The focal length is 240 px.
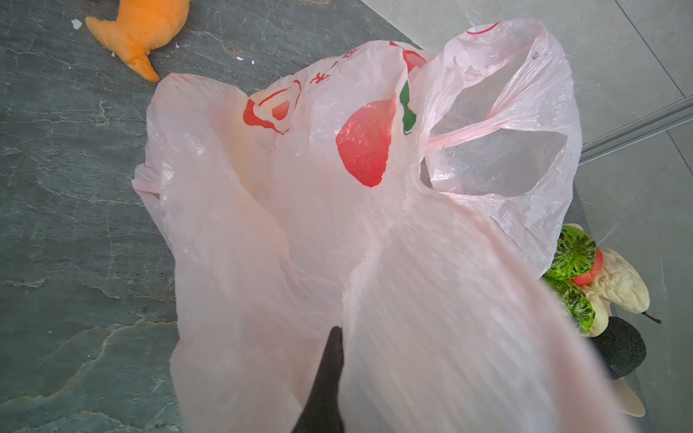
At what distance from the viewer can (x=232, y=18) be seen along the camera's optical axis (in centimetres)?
29.2

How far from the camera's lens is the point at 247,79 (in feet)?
0.90

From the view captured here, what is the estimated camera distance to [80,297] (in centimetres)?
15.7

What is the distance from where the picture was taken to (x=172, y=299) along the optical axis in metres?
0.18

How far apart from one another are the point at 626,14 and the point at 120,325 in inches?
32.29

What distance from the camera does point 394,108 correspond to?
0.354 ft

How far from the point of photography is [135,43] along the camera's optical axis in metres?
0.21

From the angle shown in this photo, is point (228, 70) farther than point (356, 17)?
No

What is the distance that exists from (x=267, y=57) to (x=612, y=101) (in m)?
0.79

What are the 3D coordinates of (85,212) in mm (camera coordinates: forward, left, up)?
(172, 186, -5)

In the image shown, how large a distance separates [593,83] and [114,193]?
85.7 cm

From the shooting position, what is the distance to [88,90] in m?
0.20

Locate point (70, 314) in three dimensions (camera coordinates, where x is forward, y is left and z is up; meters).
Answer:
(0.153, 0.174, -0.064)

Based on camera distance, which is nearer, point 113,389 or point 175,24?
point 113,389

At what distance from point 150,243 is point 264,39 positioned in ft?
0.84

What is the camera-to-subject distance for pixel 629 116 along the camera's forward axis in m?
0.60

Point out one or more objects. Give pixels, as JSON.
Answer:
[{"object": "plastic bag", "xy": [375, 262]}]

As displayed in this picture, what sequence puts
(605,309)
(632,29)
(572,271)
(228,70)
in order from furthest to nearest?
(632,29) > (605,309) > (572,271) > (228,70)
